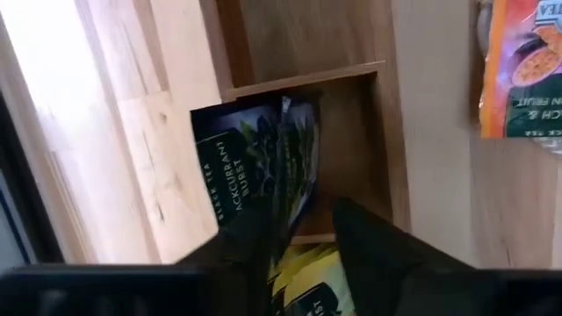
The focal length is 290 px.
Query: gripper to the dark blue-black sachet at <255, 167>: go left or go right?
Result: Should be left.
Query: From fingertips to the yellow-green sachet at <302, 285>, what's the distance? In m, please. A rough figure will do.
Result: Around 0.04 m, I'd say.
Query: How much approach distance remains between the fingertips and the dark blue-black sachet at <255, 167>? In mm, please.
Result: 12 mm ahead.
